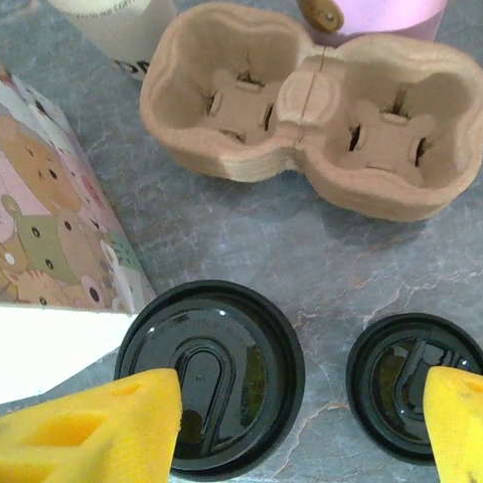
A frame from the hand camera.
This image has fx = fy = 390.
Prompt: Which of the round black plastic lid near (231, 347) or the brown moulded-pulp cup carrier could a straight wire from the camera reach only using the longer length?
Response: The brown moulded-pulp cup carrier

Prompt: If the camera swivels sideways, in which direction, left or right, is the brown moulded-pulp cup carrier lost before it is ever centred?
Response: Left

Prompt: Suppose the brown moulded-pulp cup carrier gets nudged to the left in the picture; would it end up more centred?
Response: Yes

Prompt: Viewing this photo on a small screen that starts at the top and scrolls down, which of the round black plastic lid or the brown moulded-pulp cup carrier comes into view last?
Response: The round black plastic lid

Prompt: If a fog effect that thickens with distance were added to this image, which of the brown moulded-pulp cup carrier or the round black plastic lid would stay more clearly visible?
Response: The round black plastic lid

